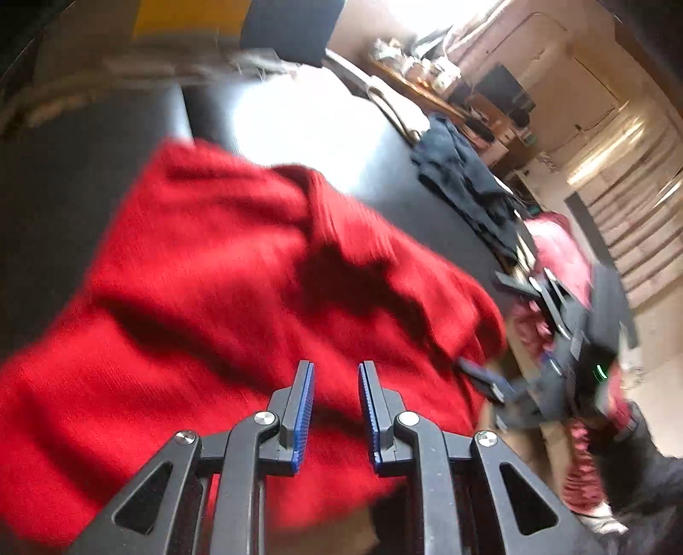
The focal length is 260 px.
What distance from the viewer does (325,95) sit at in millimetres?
431

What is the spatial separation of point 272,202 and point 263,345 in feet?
0.377

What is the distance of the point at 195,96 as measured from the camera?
0.273m

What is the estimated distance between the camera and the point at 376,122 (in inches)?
17.95

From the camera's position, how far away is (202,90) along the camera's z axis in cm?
28.4

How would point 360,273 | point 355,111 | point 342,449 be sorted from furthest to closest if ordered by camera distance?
point 355,111 → point 360,273 → point 342,449

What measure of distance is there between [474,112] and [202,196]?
1.993m

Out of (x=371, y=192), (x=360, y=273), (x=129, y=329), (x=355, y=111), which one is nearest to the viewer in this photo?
(x=129, y=329)

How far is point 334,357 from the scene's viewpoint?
178mm

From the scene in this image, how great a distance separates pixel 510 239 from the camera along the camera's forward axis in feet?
1.302

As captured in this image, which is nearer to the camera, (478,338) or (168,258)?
(168,258)

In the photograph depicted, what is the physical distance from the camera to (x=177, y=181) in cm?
17.0

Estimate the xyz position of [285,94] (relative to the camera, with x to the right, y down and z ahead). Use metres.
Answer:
(-0.093, -0.368, 0.368)

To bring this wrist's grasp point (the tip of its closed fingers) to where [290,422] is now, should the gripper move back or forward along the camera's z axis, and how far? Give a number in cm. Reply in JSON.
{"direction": "back", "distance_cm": 5.3}

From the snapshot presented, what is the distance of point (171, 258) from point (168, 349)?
2.36 inches

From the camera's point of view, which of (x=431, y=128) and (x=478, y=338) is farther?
(x=431, y=128)

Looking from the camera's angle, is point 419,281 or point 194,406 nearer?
point 194,406

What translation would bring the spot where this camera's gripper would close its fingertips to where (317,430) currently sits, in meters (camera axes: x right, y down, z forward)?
(-0.012, 0.054, 0.027)

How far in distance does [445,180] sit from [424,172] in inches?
1.71

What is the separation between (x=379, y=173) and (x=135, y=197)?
1.052 feet

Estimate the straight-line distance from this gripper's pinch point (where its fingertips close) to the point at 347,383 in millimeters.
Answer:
46

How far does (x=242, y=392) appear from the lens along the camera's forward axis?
0.150 meters

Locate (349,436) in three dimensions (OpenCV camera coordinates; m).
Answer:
(0.009, 0.096, 0.161)

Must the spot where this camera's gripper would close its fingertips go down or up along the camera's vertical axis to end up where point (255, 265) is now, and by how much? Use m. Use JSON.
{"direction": "up", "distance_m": 0.055}

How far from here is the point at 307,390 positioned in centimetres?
9.7

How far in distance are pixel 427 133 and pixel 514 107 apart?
221.9 cm

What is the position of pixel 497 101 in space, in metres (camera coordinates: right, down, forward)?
(1.406, -1.694, 1.473)
